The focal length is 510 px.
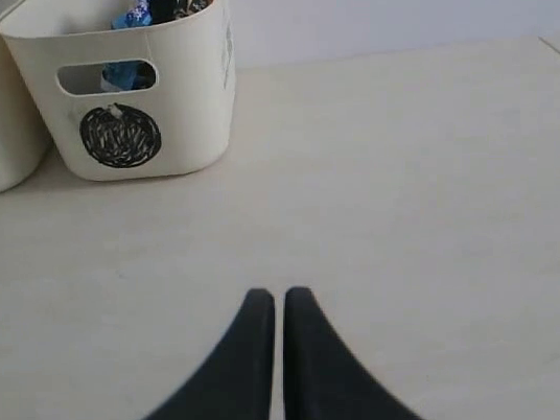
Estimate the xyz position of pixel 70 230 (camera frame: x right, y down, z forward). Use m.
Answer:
(-0.171, 0.016, 0.427)

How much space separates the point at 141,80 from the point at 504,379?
36.6 cm

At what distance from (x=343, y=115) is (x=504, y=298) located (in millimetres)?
271

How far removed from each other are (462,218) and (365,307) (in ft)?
0.378

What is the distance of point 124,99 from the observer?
1.363 feet

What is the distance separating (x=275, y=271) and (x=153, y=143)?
0.548 feet

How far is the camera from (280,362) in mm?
107

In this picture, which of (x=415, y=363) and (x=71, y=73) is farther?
(x=71, y=73)

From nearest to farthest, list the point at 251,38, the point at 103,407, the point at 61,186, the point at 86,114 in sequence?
the point at 103,407 < the point at 86,114 < the point at 61,186 < the point at 251,38

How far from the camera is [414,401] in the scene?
277 millimetres

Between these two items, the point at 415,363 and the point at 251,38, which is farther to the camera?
the point at 251,38

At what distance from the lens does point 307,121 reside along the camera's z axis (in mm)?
531

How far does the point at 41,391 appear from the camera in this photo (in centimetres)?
30.8

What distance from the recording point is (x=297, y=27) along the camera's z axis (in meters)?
0.627

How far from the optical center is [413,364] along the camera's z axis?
29.5 cm

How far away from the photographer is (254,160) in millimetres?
484

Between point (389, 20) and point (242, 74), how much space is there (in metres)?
0.193

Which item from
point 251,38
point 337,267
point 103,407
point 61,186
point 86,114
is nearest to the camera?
point 103,407

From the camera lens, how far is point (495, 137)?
473 millimetres

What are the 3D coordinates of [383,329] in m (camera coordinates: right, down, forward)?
(0.063, 0.072, 0.316)

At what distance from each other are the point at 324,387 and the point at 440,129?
45.5 centimetres

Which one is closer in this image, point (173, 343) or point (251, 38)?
point (173, 343)

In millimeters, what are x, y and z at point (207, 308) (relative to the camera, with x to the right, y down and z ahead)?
(-48, 65, 345)
